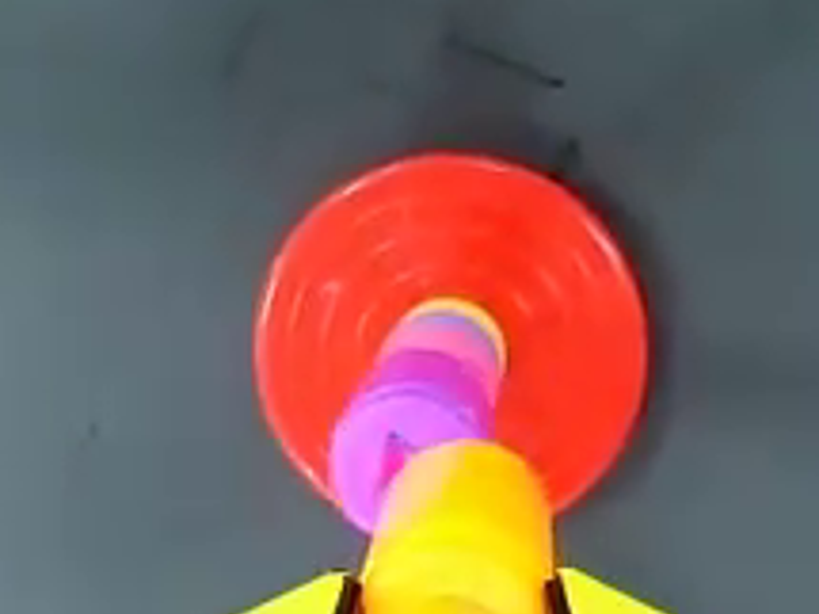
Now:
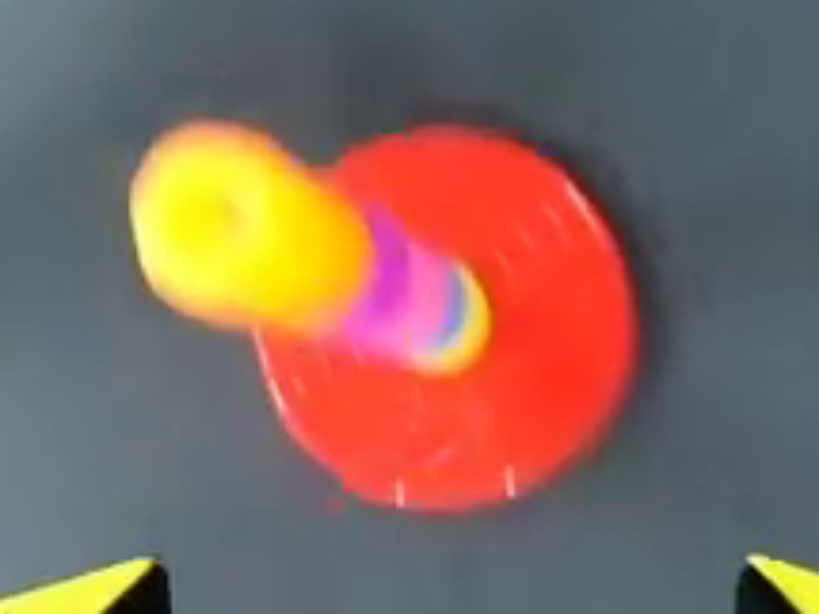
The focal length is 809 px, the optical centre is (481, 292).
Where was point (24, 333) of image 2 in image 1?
[18, 175]
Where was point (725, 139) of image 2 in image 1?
[787, 271]
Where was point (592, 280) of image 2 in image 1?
[612, 366]
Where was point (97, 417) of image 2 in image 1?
[70, 292]
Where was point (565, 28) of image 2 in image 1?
[687, 95]
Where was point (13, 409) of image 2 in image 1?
out of view
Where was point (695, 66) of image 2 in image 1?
[791, 188]
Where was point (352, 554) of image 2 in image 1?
[285, 516]
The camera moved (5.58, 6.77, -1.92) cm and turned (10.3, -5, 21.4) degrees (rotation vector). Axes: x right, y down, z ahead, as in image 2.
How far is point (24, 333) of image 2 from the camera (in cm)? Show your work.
In image 1: (18, 175)
Lens distortion: too large to triangulate
Depth by eye ≈ 39.7 cm
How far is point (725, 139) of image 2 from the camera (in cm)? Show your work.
In image 1: (787, 271)
Lens distortion: too large to triangulate
Depth by eye ≈ 36.4 cm
